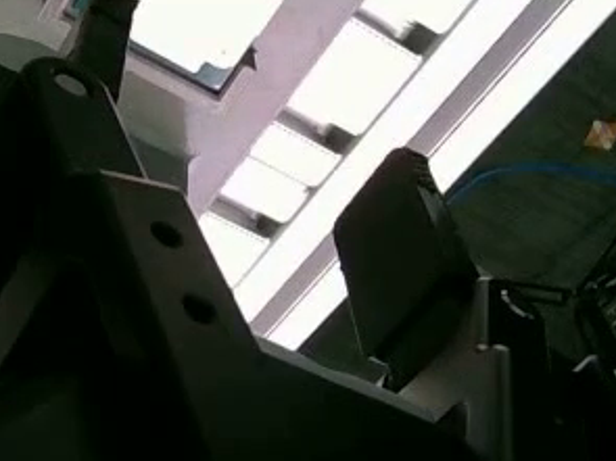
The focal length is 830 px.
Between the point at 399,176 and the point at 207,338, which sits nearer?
the point at 207,338

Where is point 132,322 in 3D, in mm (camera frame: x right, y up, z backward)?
(-17, -9, -79)

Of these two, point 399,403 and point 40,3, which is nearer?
point 399,403

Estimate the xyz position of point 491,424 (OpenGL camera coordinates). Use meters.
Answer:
(0.019, -0.021, -0.094)

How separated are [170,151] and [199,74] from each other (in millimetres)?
35

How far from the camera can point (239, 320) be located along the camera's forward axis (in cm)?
8.4

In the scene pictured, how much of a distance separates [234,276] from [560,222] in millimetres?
1128

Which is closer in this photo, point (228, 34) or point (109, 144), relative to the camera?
point (109, 144)

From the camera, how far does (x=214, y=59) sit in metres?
0.21

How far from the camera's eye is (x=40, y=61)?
11.2 centimetres

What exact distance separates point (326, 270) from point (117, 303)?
211 millimetres

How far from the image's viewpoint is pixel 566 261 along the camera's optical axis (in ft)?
4.58

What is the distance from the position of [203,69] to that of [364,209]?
0.284 feet

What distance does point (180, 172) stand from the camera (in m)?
0.24

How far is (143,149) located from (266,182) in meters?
0.04

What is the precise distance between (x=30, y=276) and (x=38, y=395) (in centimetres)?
2.7

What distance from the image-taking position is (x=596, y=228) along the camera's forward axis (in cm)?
135.4

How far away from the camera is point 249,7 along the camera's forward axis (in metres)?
0.20

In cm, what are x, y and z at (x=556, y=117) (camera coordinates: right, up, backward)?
(34.7, 16.2, -122.2)

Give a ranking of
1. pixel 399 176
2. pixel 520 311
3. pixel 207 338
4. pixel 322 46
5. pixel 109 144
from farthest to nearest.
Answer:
pixel 322 46 > pixel 399 176 > pixel 520 311 > pixel 109 144 > pixel 207 338

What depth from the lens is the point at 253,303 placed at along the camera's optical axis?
29.7cm

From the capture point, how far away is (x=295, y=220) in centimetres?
27.7

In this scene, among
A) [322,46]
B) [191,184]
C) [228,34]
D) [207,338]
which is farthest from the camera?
[191,184]
